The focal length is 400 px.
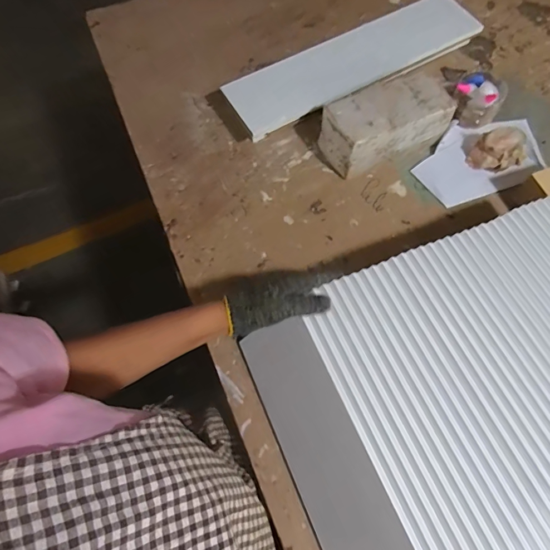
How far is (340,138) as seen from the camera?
716 mm

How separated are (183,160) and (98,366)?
18.48 inches

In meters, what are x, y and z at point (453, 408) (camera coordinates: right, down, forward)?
(0.236, 0.177, 0.535)

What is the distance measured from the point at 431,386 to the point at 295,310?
0.21 meters

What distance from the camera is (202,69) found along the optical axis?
89.5 centimetres

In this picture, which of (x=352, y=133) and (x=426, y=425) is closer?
(x=426, y=425)

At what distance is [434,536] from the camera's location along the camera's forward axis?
1.558 feet

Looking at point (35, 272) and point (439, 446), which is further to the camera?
point (35, 272)

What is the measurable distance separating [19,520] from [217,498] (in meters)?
0.13

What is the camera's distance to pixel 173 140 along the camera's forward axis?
32.33 inches

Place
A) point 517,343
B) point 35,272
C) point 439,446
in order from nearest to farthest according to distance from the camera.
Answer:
1. point 439,446
2. point 517,343
3. point 35,272

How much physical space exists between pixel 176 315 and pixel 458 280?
0.40 m

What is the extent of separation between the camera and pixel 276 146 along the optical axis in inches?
31.71

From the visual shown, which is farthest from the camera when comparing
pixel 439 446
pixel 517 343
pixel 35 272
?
pixel 35 272

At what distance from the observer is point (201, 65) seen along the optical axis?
901 mm

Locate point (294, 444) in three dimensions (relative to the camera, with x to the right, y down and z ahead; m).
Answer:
(0.027, 0.240, 0.573)

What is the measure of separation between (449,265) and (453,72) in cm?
53.2

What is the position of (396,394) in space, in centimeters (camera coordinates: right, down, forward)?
(16.5, 16.2, 54.7)

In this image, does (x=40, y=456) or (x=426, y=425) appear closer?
(x=40, y=456)

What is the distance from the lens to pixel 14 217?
180.3 cm

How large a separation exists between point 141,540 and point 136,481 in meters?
0.03

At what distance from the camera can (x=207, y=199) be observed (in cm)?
75.4

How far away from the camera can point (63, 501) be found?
0.22 m
